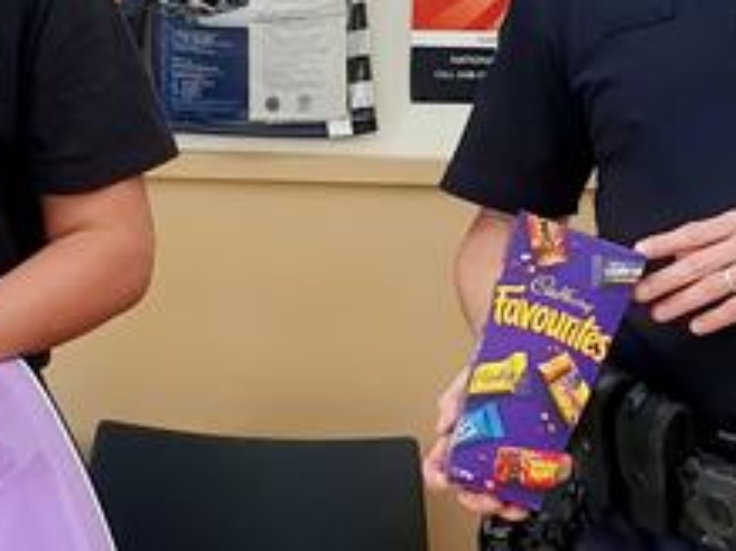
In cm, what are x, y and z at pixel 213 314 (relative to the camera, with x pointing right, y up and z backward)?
(-21, -5, -219)

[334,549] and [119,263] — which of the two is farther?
[334,549]

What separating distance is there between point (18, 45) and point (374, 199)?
878mm

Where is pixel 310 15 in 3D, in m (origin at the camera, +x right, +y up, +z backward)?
(-0.07, 0.33, -2.07)

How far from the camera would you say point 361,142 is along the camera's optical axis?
2.14 m

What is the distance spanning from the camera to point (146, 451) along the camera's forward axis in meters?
2.04

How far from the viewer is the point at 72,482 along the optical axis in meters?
1.27

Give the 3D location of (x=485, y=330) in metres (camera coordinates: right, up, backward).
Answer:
(0.10, -0.05, -1.37)

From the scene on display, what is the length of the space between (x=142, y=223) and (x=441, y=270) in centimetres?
84

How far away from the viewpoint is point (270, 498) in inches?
80.0

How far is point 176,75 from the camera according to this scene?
2088mm

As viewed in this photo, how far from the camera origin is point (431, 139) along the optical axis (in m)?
2.14

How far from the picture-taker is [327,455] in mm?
2053

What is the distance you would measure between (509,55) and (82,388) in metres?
0.89

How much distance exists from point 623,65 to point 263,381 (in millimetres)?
901

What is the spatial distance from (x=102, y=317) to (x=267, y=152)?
775 millimetres

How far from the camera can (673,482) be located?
1.43 meters

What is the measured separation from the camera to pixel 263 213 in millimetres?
2154

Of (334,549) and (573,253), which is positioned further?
(334,549)

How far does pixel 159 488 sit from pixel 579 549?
0.66 m
